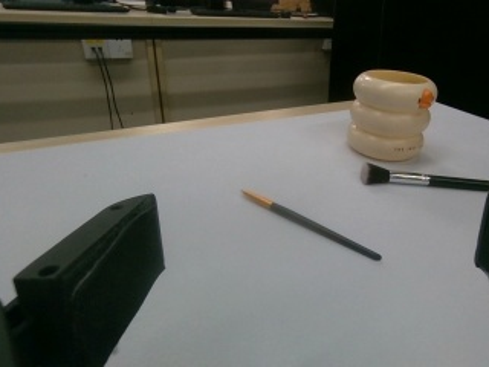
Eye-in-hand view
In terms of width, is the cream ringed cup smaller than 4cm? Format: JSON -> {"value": false}
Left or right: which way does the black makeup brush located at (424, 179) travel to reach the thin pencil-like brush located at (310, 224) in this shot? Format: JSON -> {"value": "left"}
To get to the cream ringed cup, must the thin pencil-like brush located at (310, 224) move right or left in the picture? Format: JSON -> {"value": "right"}
